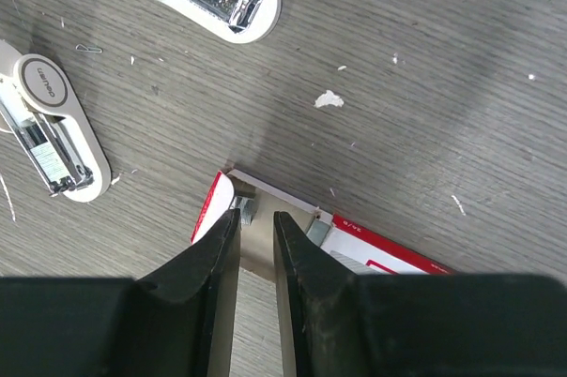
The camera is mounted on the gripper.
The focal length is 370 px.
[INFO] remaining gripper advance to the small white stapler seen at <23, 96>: 1.3 inches
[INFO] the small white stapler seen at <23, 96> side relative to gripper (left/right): left
